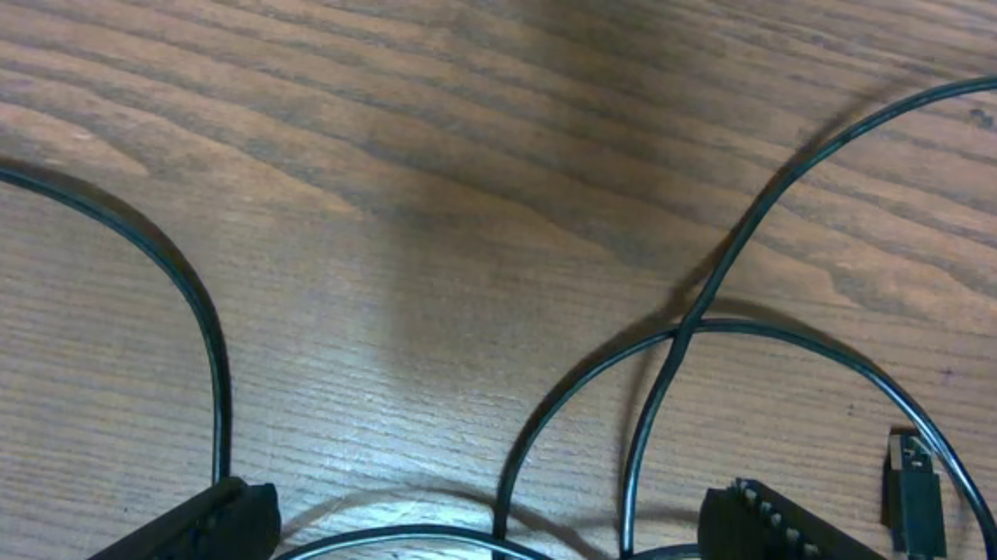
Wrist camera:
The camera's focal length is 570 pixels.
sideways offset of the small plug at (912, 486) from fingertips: right: 14.6 centimetres
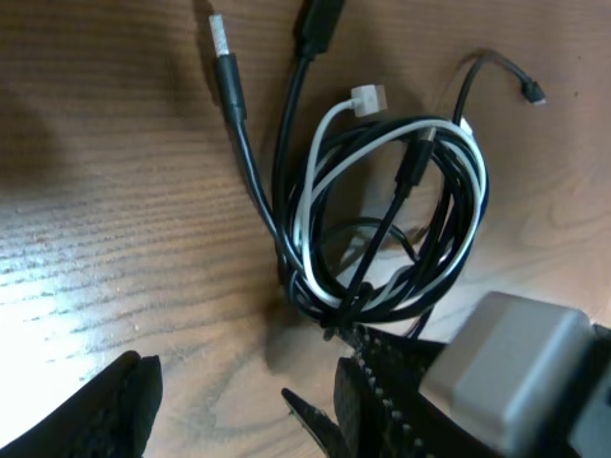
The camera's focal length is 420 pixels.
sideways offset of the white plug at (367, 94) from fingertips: right: 5.7 centimetres
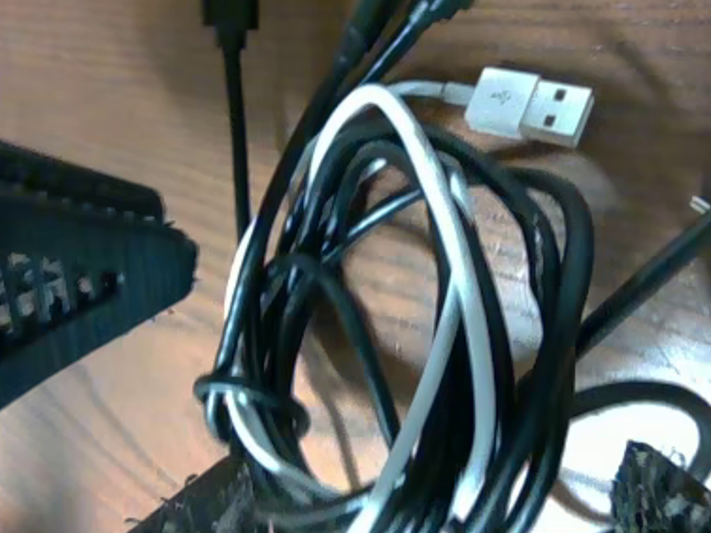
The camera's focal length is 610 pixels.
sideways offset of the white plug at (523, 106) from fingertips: right: 2.3 centimetres
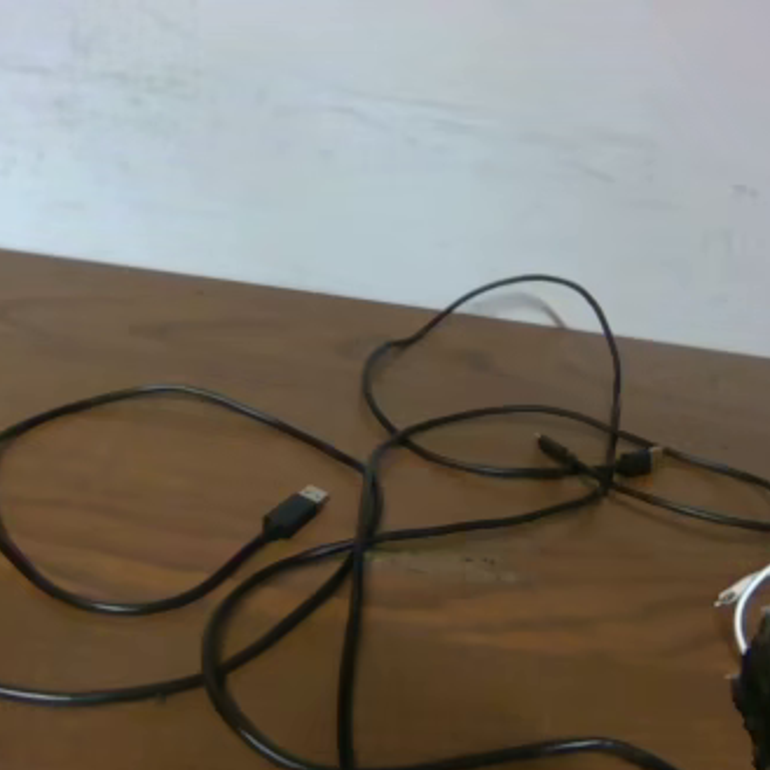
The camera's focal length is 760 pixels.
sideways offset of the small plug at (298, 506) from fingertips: left: 2.5 centimetres
